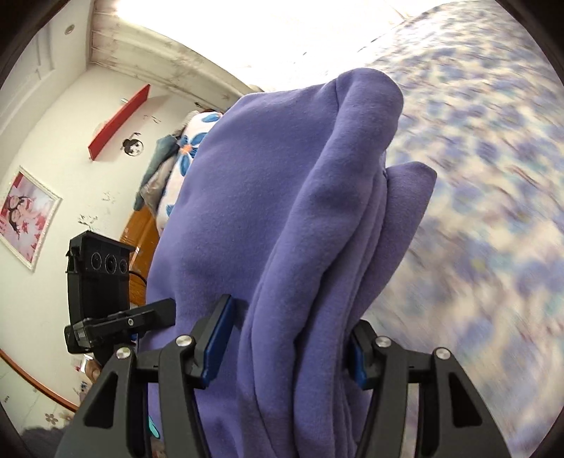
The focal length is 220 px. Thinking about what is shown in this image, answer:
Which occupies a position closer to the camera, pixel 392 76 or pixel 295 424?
pixel 295 424

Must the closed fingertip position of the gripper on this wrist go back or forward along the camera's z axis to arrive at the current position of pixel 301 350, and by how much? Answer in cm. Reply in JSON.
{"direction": "back", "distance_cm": 4.9}

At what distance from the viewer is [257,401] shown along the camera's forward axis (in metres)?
0.077

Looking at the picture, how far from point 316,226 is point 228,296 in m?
0.060

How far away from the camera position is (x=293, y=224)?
3.50 inches

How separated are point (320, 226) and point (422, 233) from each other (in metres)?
0.217

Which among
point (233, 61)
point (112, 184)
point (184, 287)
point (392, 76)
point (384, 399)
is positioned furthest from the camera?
point (112, 184)

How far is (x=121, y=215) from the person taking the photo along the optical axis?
1124 mm

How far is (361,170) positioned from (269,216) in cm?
5.3

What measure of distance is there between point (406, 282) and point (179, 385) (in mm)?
244

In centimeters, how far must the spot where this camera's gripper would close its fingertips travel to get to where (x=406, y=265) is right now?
18.0

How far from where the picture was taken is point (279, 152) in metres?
0.122

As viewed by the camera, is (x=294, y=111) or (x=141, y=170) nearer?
(x=294, y=111)

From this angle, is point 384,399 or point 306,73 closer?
point 384,399

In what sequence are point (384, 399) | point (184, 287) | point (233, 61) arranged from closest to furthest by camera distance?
1. point (384, 399)
2. point (184, 287)
3. point (233, 61)

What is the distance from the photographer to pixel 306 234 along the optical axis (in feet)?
0.277

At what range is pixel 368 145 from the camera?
3.37 inches

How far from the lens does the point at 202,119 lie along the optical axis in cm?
84.4

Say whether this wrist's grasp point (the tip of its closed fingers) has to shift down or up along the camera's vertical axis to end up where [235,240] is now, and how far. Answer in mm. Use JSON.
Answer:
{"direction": "up", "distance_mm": 37}

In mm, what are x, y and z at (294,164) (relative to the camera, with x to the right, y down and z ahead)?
(7, -44, 117)

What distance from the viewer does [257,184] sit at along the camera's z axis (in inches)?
4.74

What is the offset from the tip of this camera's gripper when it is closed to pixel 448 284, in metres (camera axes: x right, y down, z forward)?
(0.172, 0.008, 0.044)

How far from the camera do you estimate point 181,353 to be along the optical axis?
0.224 feet

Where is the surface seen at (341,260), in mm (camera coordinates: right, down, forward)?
(24, 8, 86)

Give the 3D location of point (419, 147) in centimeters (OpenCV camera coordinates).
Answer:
(23.7, -16.5, 29.2)

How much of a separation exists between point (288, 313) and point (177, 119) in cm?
187.6

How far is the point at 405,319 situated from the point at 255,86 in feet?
4.836
